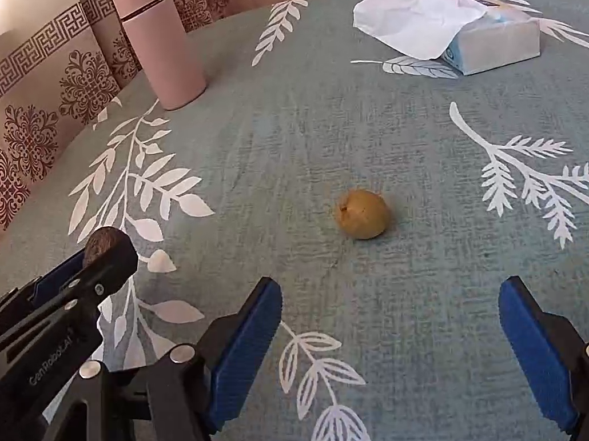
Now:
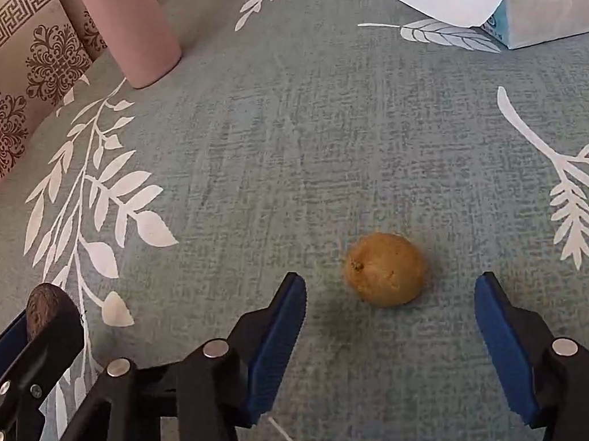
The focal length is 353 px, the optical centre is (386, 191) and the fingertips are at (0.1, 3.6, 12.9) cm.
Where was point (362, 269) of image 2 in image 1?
[346, 209]
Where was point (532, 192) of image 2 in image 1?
[468, 169]
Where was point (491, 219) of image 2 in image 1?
[437, 186]
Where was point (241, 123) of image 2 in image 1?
[262, 132]
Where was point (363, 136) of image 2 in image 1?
[351, 139]
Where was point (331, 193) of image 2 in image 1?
[328, 175]
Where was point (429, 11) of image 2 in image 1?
[403, 49]
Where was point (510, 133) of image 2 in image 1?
[456, 132]
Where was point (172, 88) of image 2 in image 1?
[201, 109]
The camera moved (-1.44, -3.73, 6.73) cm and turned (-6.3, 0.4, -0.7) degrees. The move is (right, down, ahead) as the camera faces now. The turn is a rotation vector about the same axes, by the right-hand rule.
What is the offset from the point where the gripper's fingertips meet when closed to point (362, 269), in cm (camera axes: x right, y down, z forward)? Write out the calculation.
Match in image 1: (346, 209)
Lens distortion: small
Corrected for the turn = (346, 209) rotated by (6.3, -0.4, 0.7) degrees = (343, 170)
Shift in y = 170 - 269 = -99 px
Pixels from centre = 170 - 191 = -21 px
Depth = (focal length * move down - pixels from centre * move ahead) / shift = (353 * (-3.73) - (-21) * 6.73) / (-99) = (-1316.69 - (-141.33)) / (-99) = -1175.36 / (-99) = 11.9 cm
Right of the camera = (x - centre x) * depth / focal length = (362 - 386) * 11.9 / 353 = -0.8 cm
Down from the camera = (y - centre y) * depth / focal length = (269 - 191) * 11.9 / 353 = 2.6 cm
From the fingertips = (right, down, depth) - fingertips = (-0.8, 2.6, 11.9) - (0.1, 3.6, 12.9) = (-0.9, -1.0, -1.0) cm
Would the fingertips close on that exact spot? maybe
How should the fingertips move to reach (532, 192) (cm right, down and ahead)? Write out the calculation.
Match in image 1: (468, 169)
Lens distortion: too large to triangulate
Depth by eye ≈ 14.8 cm
Right of the camera ≈ 6.5 cm
Down from the camera ≈ 0.0 cm
From the fingertips = (right, down, depth) - fingertips = (6.5, 0.0, 14.8) - (0.1, 3.6, 12.9) = (6.4, -3.6, 1.9) cm
Would the fingertips close on that exact spot? no
